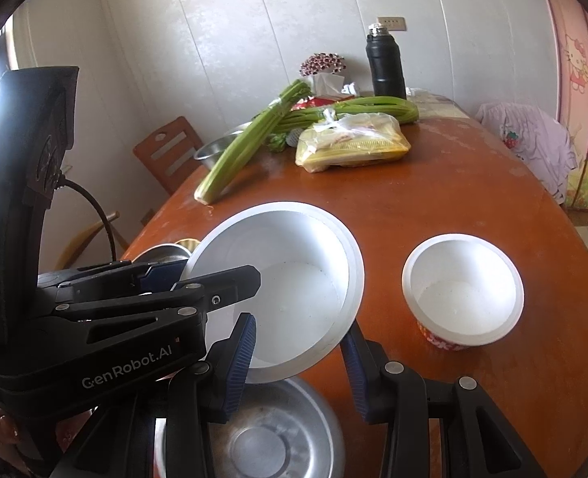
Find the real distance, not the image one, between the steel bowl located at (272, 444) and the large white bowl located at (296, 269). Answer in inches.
5.7
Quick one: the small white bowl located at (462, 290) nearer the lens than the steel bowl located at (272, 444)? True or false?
False
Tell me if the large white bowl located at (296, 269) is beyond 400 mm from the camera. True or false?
False
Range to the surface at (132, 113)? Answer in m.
1.090
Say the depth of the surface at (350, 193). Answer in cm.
38.3
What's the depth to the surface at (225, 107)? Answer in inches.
45.6
